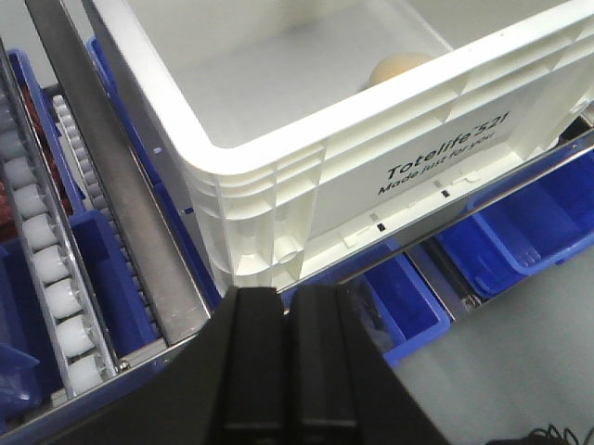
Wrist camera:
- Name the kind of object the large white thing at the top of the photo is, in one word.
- Tote
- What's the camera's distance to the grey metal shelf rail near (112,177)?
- The camera is 0.407 m from the grey metal shelf rail near (112,177).
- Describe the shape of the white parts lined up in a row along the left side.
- They are small rounded rollers, roughly cylindrical in shape.
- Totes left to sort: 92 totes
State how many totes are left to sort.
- There are 92 totes left to sort.
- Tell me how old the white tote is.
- I can't tell the white tote's age from the photo.
